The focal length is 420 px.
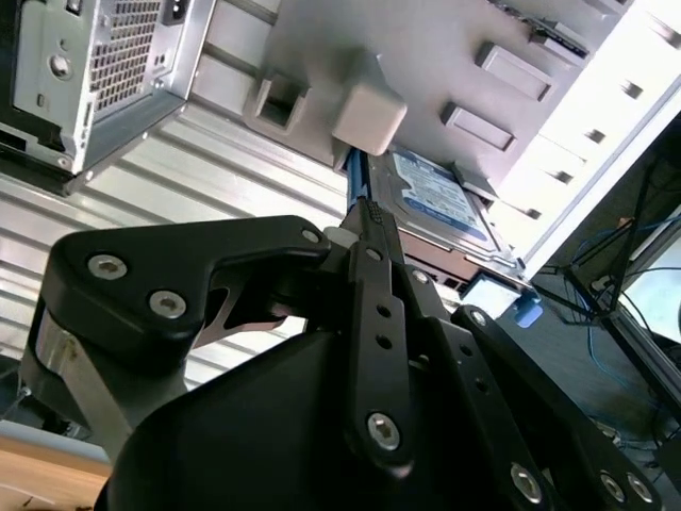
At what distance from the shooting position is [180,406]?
6.2cm

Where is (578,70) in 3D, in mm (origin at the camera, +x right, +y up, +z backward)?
(177, 135, -308)

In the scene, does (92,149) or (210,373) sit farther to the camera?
(210,373)

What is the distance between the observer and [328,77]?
315mm

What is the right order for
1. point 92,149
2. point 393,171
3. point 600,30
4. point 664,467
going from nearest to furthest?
point 92,149, point 393,171, point 600,30, point 664,467

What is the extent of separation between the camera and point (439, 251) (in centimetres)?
22.0

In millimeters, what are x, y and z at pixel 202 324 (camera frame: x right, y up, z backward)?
(-24, -13, -75)

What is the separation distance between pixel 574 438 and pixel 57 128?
210 millimetres

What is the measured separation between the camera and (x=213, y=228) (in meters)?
0.10

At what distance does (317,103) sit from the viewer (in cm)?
32.6

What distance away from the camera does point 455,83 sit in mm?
313

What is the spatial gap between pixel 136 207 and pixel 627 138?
426 mm

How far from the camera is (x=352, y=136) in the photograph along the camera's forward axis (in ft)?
0.66

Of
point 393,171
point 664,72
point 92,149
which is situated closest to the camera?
point 92,149

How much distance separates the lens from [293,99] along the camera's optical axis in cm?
30.9

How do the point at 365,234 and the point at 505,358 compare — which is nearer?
the point at 505,358

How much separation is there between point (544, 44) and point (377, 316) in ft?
0.90

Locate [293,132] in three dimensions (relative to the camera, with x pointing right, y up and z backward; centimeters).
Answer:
(-3.7, 9.7, -33.8)

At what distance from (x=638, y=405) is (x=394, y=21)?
2.00 metres

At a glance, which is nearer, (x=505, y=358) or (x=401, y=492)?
(x=401, y=492)

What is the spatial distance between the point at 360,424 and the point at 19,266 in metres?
0.48

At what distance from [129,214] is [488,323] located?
1.183 ft

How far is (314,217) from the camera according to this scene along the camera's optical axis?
1.263 ft
